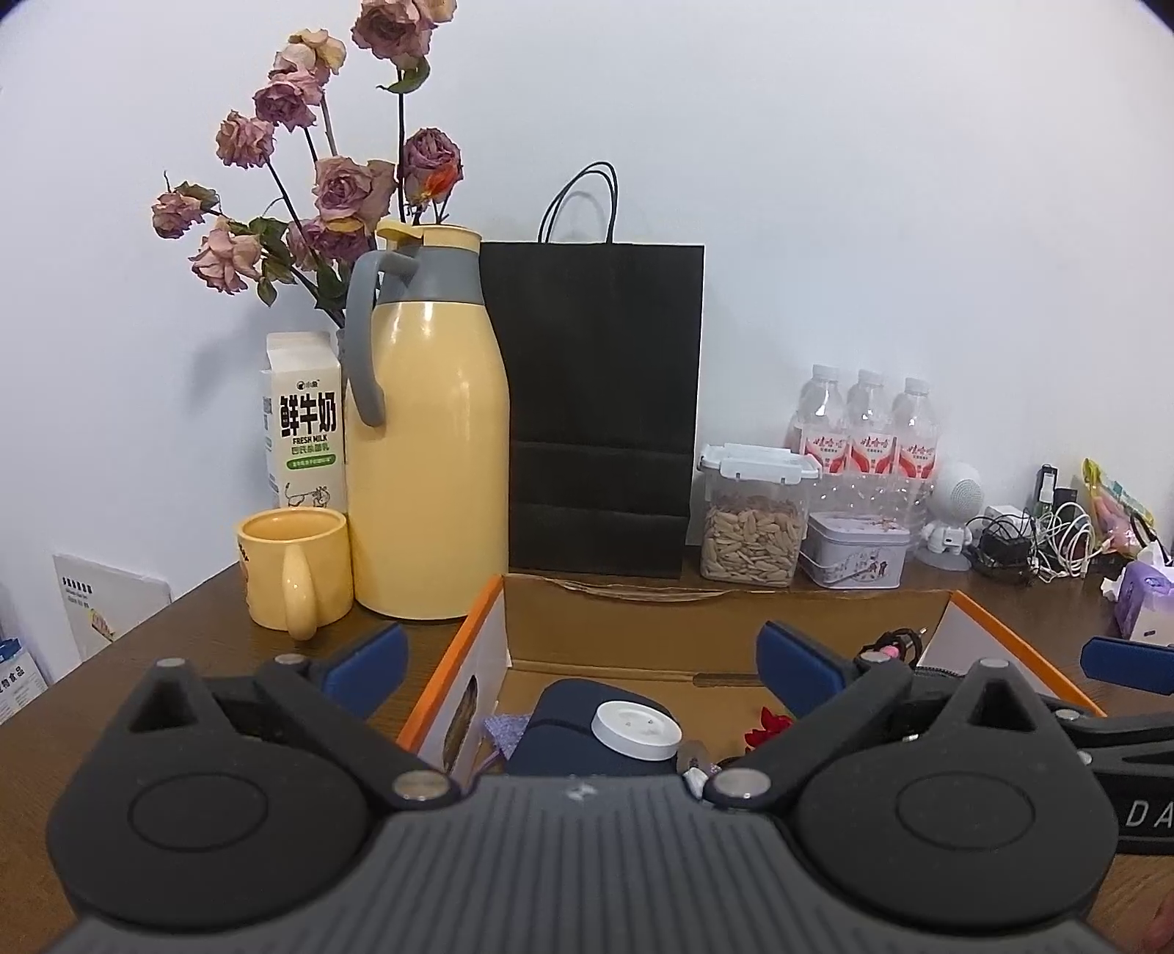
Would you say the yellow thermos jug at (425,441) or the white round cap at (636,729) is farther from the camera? The yellow thermos jug.
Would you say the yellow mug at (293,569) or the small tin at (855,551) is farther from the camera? The small tin.
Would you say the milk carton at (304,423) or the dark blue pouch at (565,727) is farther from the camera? The milk carton.
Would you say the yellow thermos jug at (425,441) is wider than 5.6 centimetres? Yes.
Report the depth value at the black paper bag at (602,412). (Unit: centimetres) 52.4 centimetres.
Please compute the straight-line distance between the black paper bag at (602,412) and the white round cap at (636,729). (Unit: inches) 13.8 inches.
